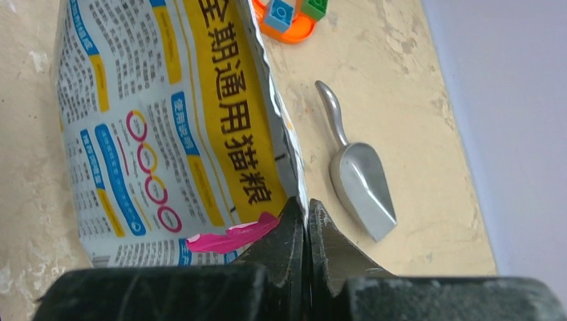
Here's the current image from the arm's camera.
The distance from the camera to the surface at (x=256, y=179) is 149mm.
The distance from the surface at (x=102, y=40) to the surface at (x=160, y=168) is 79mm.
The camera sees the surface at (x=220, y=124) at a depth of 153mm.
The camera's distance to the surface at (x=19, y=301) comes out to 309mm.
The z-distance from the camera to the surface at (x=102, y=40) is 199mm.
